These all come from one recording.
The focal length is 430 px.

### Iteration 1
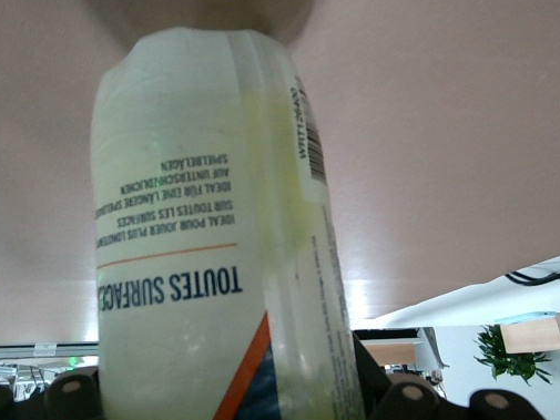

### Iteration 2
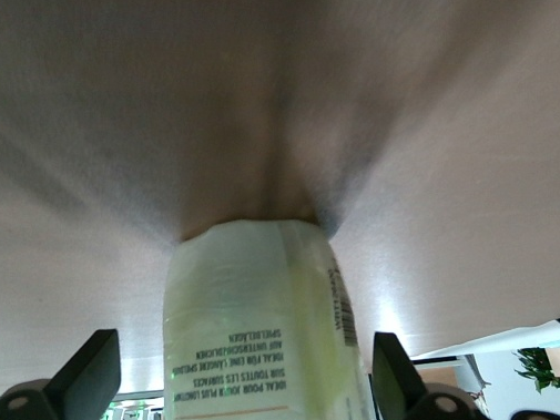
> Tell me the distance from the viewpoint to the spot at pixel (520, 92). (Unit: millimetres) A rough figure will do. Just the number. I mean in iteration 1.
195
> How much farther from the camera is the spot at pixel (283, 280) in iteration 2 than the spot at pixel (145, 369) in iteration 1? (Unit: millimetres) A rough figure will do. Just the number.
45
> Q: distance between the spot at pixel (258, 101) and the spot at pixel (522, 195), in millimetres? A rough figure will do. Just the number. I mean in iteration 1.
275
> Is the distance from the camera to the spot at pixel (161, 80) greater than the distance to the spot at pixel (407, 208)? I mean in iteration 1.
Nope
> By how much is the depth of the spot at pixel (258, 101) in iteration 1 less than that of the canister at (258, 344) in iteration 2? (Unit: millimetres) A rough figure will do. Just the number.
23
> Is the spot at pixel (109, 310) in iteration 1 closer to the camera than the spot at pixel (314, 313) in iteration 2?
Yep
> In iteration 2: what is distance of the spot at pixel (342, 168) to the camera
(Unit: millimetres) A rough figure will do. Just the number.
132
